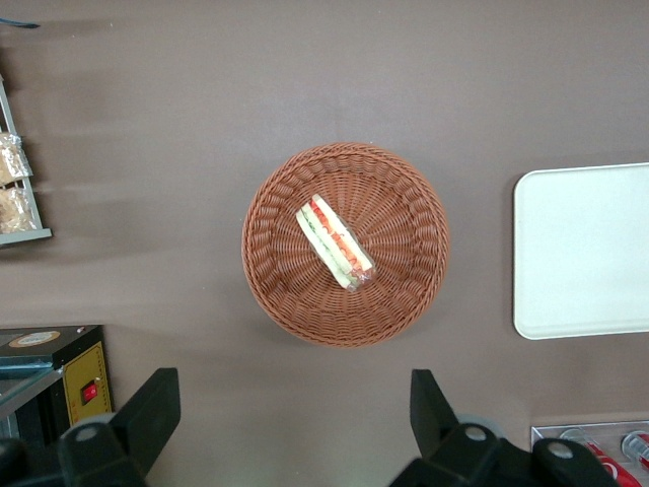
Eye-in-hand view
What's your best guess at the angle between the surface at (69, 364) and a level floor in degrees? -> ~86°
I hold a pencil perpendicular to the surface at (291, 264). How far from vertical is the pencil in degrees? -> ~1°
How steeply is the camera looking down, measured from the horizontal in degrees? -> ~82°
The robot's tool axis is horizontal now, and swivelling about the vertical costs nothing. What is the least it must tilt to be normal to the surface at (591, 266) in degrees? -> ~90°
